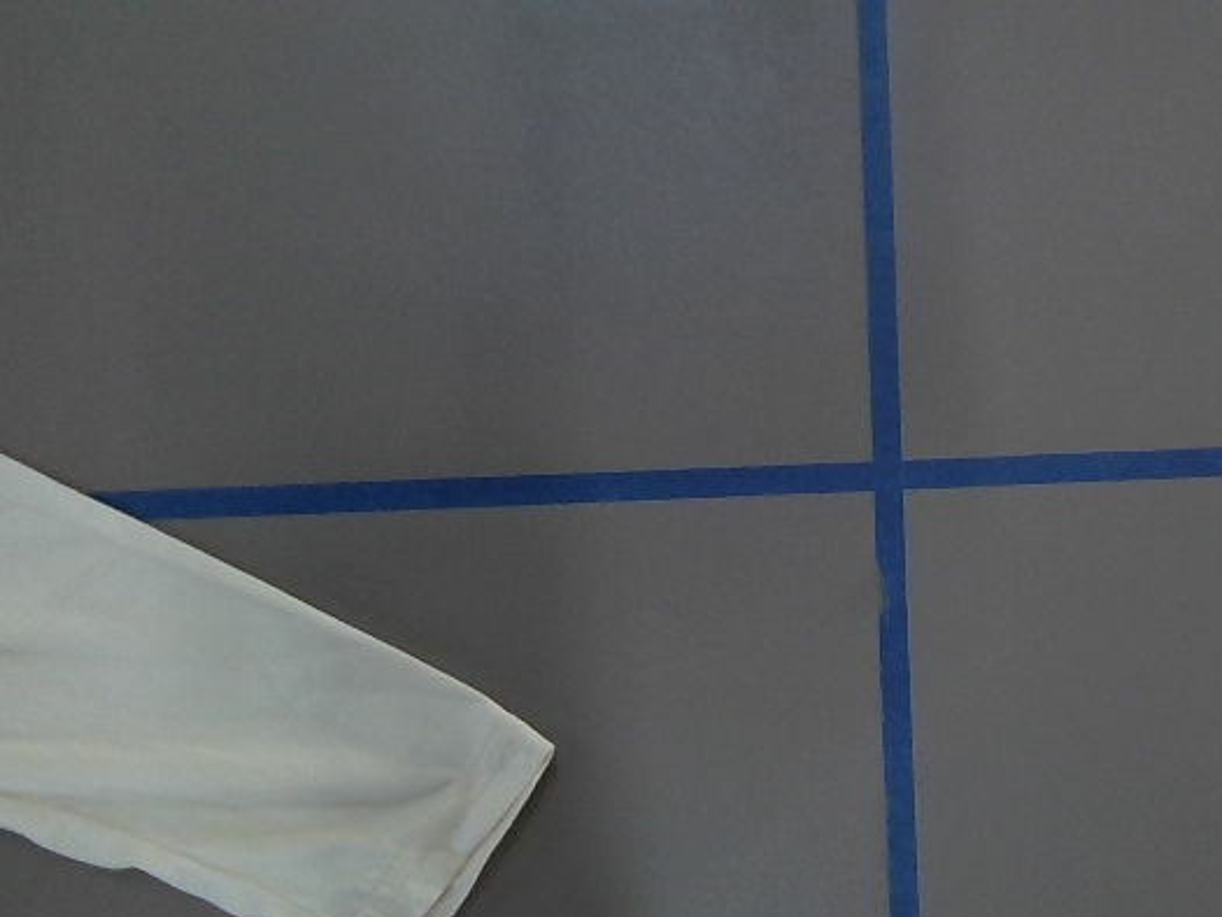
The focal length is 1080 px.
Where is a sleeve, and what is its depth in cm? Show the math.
Position in the image: (210, 724)
Opposite edges: (147, 873), (283, 592)
Span in pixels = √((283 - 147)² + (873 - 592)²) = 312 px
Physical span ≈ 10.0 cm
Depth = focal length · physical span / span in pixels = 1080 · 10.0 / 312 = 34.6 cm
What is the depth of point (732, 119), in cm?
35.8
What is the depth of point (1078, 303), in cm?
36.2
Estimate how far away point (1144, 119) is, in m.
0.362
